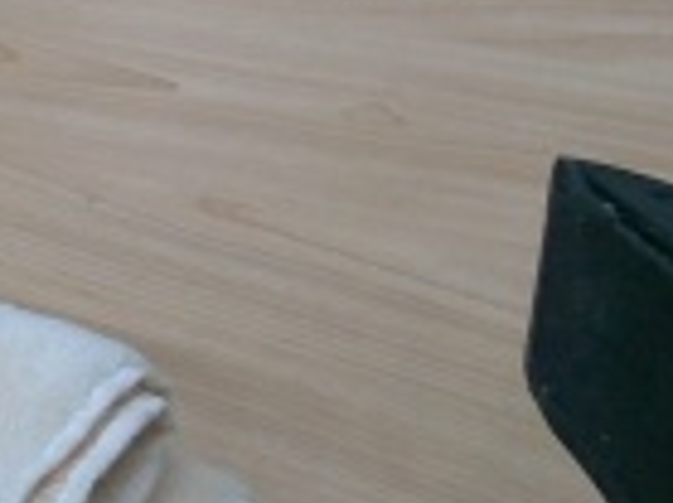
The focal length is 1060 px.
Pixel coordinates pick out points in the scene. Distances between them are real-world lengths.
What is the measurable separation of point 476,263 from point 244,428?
8.4 centimetres

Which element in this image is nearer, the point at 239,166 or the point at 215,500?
the point at 215,500

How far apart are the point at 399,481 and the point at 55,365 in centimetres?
9.0

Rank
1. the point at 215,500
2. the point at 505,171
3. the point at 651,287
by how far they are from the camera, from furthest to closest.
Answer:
the point at 505,171
the point at 215,500
the point at 651,287

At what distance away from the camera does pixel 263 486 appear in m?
0.264

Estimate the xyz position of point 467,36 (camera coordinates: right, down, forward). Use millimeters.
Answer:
(45, -78, 388)

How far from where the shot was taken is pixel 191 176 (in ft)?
1.128

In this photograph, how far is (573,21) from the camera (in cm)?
39.1

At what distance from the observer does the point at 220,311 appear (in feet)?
0.994

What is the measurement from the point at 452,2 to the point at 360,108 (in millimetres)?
70

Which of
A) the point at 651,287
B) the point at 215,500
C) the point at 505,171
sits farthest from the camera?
the point at 505,171

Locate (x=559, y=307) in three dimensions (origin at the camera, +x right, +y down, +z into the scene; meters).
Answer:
(0.019, 0.005, 0.099)

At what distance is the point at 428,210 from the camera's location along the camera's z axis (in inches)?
12.89

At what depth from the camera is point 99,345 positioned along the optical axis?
0.750ft

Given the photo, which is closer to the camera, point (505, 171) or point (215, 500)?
point (215, 500)

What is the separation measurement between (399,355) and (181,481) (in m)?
0.078

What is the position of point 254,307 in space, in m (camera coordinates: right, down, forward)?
(-0.024, 0.016, 0.303)

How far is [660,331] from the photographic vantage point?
8.5 cm

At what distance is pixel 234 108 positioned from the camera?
367mm

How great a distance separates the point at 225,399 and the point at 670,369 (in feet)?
0.679

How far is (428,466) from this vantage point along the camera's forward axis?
0.876 ft

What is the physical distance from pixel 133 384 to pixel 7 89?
0.200 metres
